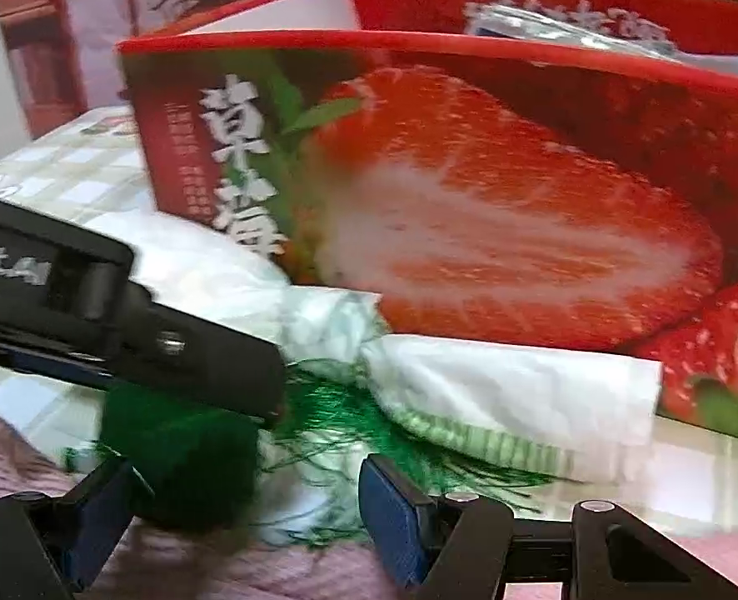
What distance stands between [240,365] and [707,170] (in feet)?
0.473

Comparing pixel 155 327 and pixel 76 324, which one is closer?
pixel 76 324

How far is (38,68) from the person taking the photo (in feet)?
2.742

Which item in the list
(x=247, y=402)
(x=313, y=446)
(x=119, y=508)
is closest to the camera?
(x=119, y=508)

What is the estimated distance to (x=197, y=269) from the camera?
0.241 m

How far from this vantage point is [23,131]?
999mm

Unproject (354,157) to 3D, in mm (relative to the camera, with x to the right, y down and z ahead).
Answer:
(-4, -51, 218)

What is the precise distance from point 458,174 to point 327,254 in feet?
0.228

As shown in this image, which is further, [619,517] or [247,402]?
[247,402]

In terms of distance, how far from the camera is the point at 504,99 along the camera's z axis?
182 mm

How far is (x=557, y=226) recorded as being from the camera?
19.8cm

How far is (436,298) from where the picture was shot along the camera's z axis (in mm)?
236

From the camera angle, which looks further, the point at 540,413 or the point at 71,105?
the point at 71,105

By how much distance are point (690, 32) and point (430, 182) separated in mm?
243

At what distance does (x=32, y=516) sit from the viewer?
0.080 m

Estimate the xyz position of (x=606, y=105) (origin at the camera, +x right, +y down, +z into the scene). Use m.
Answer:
(0.072, -0.056, 0.168)

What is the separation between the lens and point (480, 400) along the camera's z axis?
198 millimetres

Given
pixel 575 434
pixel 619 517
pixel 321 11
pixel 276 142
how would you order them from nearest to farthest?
pixel 619 517 → pixel 575 434 → pixel 276 142 → pixel 321 11

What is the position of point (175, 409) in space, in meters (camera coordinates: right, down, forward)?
(-0.048, 0.028, 0.149)

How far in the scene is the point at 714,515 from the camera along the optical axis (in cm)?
18.3

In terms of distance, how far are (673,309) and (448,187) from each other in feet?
0.288

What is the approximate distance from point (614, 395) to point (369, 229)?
0.108m

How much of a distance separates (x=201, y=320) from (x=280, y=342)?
105mm
